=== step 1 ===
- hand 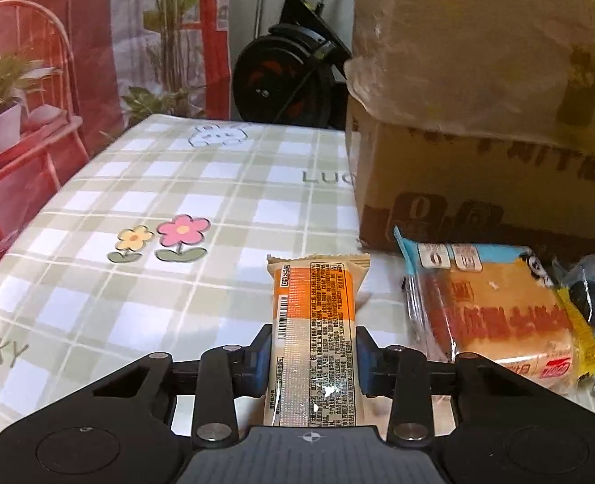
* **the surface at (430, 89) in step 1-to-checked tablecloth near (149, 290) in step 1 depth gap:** 5.5 centimeters
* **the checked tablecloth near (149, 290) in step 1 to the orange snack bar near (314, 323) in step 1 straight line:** 13.0 centimeters
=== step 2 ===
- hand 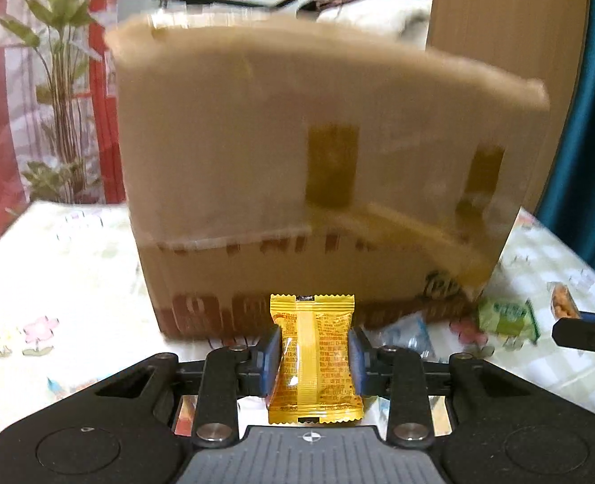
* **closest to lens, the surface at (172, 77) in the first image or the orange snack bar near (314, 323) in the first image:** the orange snack bar near (314, 323) in the first image
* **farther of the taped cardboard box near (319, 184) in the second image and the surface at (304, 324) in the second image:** the taped cardboard box near (319, 184) in the second image
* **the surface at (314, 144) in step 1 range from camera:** 37.9 centimeters
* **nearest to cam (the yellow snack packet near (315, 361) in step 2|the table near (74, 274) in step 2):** the yellow snack packet
